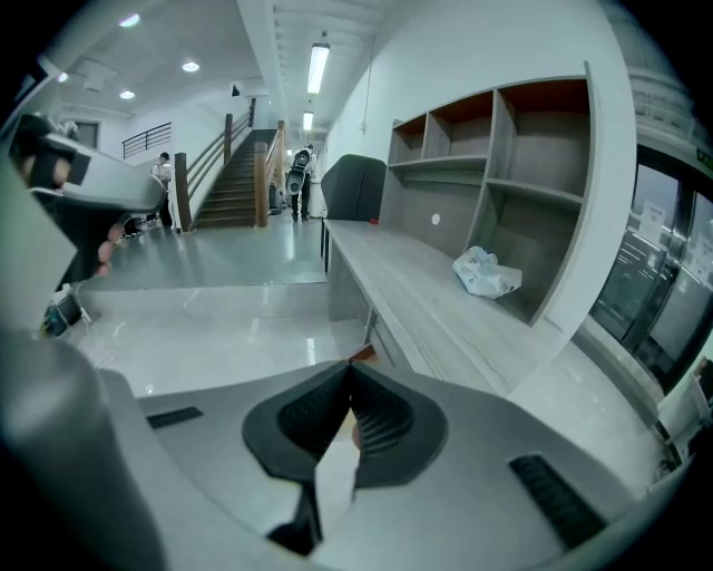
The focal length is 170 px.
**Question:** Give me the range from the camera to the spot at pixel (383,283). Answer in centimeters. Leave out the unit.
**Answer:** 35

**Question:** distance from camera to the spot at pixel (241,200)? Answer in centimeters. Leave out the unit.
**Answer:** 252

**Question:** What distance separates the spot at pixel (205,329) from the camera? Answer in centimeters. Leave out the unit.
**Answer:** 95

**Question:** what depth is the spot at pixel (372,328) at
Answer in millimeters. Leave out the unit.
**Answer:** 439

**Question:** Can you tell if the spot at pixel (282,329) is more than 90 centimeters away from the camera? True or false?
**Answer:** True

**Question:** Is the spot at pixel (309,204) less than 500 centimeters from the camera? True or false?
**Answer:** True

